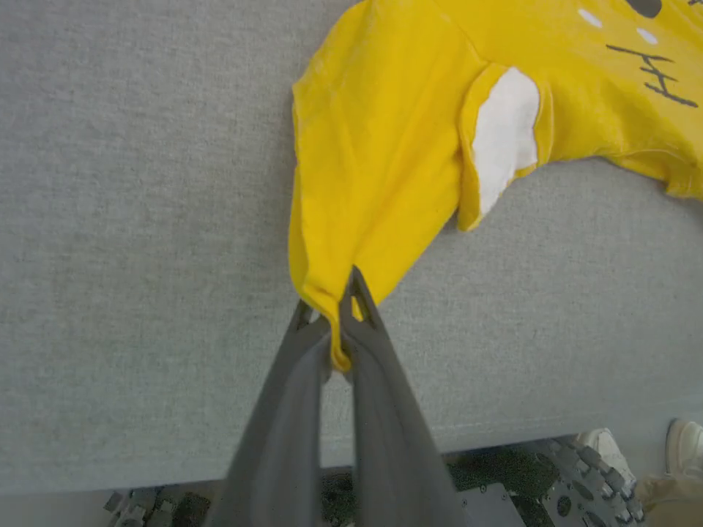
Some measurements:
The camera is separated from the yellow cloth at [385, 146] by 12.8 cm.
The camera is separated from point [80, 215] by 12.7 cm.
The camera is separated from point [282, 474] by 5.5 cm.
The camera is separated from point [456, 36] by 17.4 cm.
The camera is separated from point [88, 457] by 13.0 cm.
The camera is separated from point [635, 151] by 23.0 cm.
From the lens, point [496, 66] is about 17.8 cm away.
